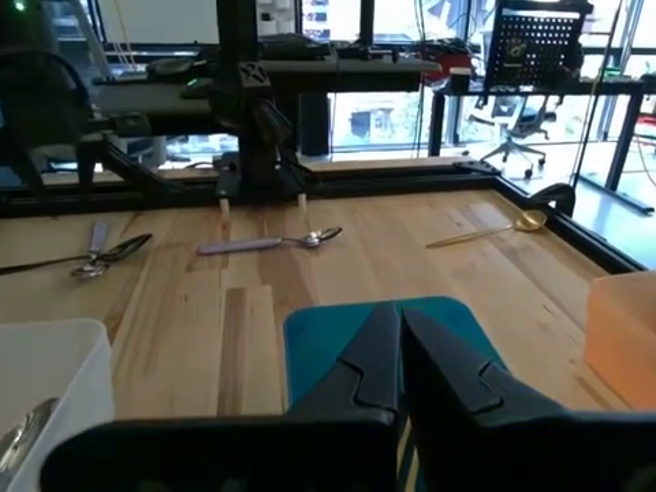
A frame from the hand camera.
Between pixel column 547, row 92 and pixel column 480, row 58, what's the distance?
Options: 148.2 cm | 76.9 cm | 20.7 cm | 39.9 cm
39.9 cm
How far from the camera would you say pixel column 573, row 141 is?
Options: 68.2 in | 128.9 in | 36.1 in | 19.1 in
128.9 in
